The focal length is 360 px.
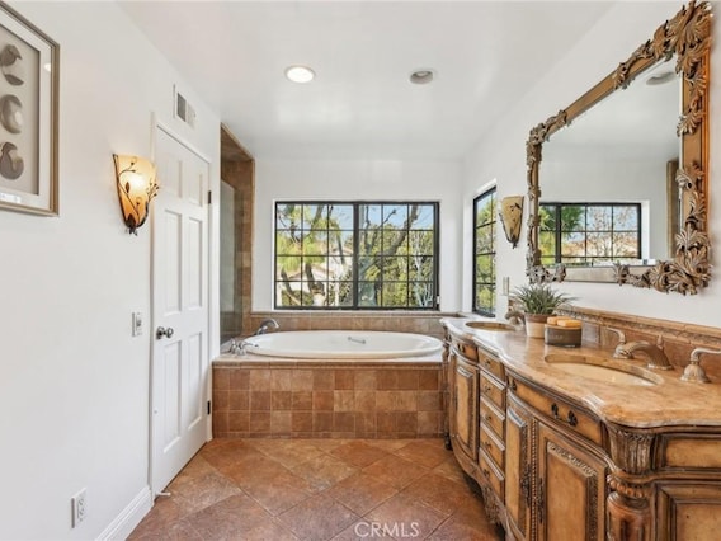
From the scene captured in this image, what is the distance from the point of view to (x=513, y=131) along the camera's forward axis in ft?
8.26

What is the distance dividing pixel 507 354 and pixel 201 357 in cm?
205

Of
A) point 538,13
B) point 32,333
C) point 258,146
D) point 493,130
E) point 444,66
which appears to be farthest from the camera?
point 258,146

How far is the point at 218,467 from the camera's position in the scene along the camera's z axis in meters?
2.30

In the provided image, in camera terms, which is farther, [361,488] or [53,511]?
[361,488]

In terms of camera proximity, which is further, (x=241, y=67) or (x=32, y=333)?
(x=241, y=67)

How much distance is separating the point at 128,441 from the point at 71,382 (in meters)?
0.53

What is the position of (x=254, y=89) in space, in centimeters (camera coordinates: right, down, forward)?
(-68, -116, 233)

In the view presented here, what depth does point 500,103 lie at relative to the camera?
2.46 meters

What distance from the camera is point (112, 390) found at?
5.39 feet

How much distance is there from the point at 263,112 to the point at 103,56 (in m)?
1.19

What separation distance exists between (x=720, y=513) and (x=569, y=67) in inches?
77.6

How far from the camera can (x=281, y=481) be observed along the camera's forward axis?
84.3 inches

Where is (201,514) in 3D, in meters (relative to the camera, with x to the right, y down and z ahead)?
(-0.81, 1.25, 1.87)

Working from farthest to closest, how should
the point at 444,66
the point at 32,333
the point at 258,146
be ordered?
the point at 258,146
the point at 444,66
the point at 32,333

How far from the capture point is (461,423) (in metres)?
2.09

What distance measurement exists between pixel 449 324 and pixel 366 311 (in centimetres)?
147

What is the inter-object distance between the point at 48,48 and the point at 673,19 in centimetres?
220

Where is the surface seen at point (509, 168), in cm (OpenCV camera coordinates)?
(109, -74, 256)

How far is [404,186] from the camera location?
12.5 ft

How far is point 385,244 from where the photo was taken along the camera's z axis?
12.8 feet

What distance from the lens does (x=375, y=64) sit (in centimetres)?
201

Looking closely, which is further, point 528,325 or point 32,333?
point 528,325
